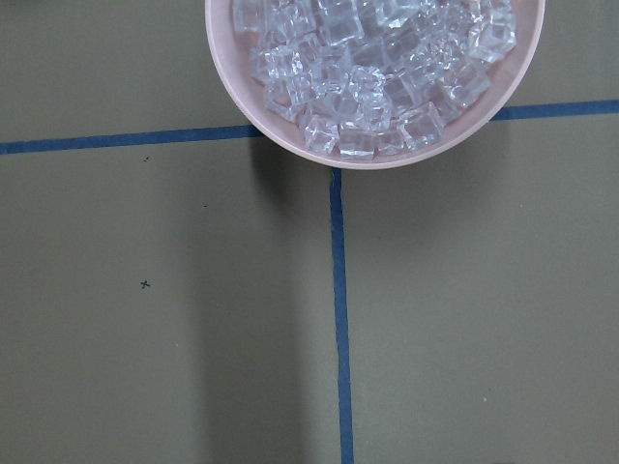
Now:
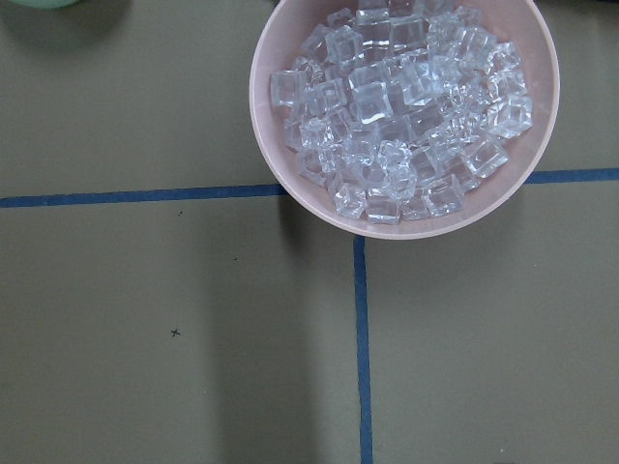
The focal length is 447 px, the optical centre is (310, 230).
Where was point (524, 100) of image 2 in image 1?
[508, 17]
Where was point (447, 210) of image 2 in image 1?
[425, 142]
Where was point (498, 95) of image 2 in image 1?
[480, 13]
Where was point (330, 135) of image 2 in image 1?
[298, 64]
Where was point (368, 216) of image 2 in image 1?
[341, 151]
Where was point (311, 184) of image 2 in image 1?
[281, 119]
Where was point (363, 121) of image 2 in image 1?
[332, 44]
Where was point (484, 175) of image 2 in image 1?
[464, 104]
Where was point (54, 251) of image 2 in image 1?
[16, 202]
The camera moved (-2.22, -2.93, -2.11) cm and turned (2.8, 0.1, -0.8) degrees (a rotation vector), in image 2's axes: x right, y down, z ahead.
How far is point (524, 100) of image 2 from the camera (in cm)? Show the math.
Match in image 1: (508, 17)
Lens distortion: small
With the camera's turn undone = (508, 17) rotated by (-2.8, -0.1, 0.8) degrees = (506, 46)
Parallax in y = 46 - 100 = -54 px
Pixels from centre = 46 - 230 = -184 px
Depth = (focal length * move down - pixels from centre * move ahead) / parallax = (447 * (-2.93) - (-184) * (-2.11)) / (-54) = (-1309.71 - 388.24) / (-54) = -1697.95 / (-54) = 31.4 cm
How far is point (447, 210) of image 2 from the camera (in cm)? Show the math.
Match in image 1: (425, 142)
Lens distortion: small
With the camera's turn undone = (425, 142) rotated by (-2.8, -0.1, 0.8) degrees = (424, 166)
Parallax in y = 166 - 210 = -44 px
Pixels from centre = 166 - 230 = -64 px
Depth = (focal length * move down - pixels from centre * move ahead) / parallax = (447 * (-2.93) - (-64) * (-2.11)) / (-44) = (-1309.71 - 135.04) / (-44) = -1444.75 / (-44) = 32.8 cm
